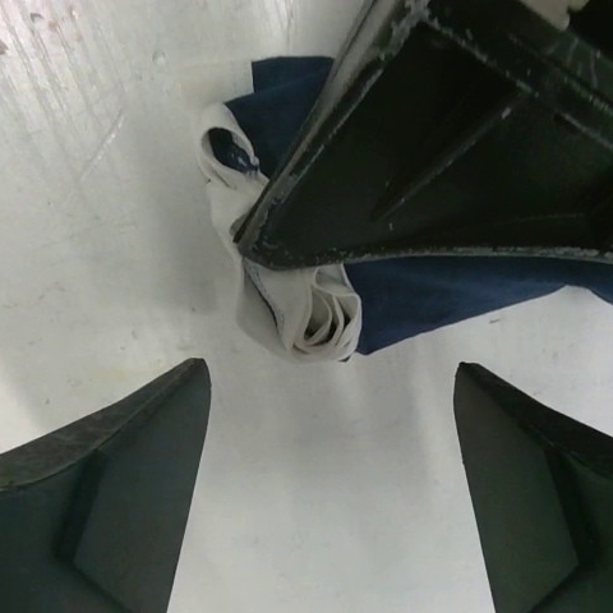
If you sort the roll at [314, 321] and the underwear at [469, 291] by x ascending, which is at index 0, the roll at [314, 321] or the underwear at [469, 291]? The roll
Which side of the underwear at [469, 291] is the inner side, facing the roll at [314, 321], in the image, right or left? Left
